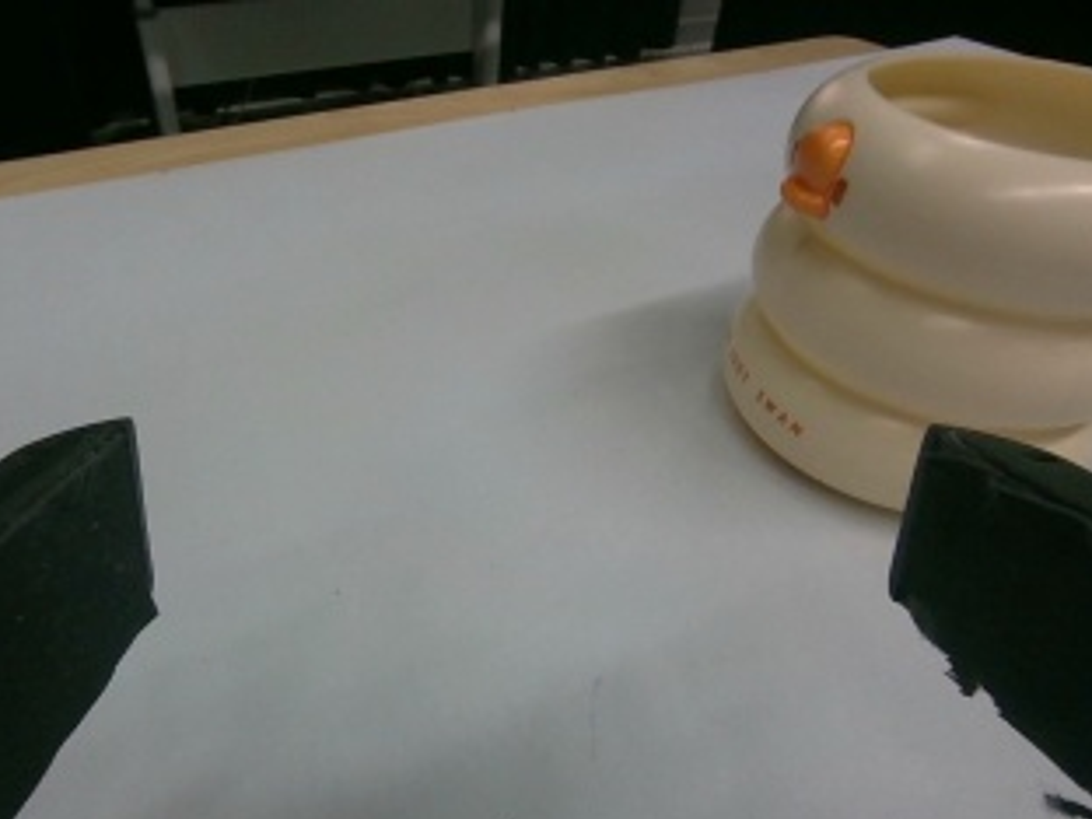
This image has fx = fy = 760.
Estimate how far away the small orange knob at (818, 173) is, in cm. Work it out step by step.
Physical span ≈ 2.0 cm
Edge pixels: (807, 211), (833, 123)
Span in pixels = sqrt((833 - 807)^2 + (211 - 123)^2) = 92 px
Distance = focal length * physical span / span in pixels = 760 * 2.0 / 92 = 16.5 cm
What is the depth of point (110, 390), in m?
0.249
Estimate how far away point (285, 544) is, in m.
0.202
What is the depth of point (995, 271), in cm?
16.2
